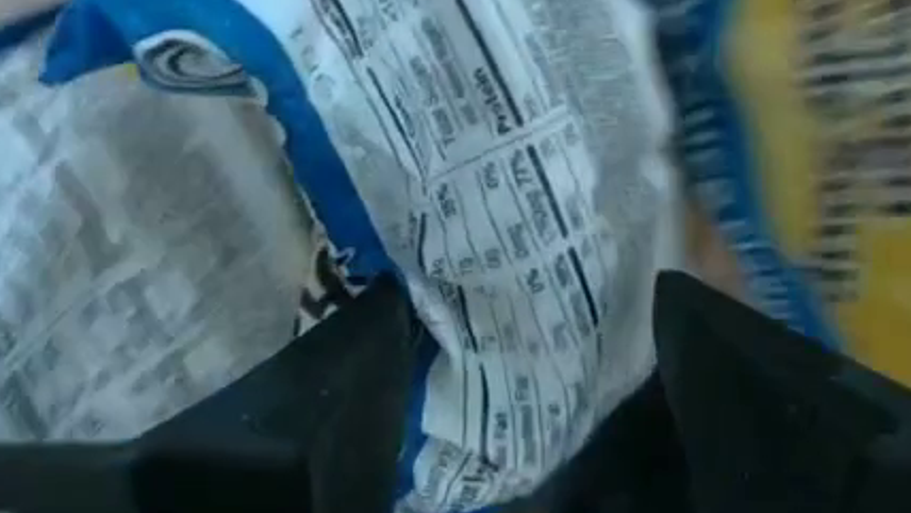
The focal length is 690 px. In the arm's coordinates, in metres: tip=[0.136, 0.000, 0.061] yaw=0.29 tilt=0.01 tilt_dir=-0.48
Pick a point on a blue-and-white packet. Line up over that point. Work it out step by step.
Blue-and-white packet: at (482, 175)
Going straight down, the gripper lands at: (541, 297)
Gap right in the image ~ -0.009 m
Gap up in the image ~ 0.022 m
Image right, in the arm's axes = (cos(yaw), sin(yaw)) = (cos(0.29), sin(0.29)) = (0.958, 0.286)
Image up, in the arm's axes = (-sin(yaw), cos(yaw)) = (-0.286, 0.958)
Move = gap right * image right + gap up * image up = -0.009 * (0.958, 0.286) + 0.022 * (-0.286, 0.958) = (-0.015, 0.019) m
New position = tip + move = (0.136, 0.000) + (-0.015, 0.019) = (0.121, 0.019) m
Distance to move = sqrt((-0.015)**2 + 0.019**2) = 0.024 m
Already lined up (within 0.02 m)? 0.024 >= 0.02, so no
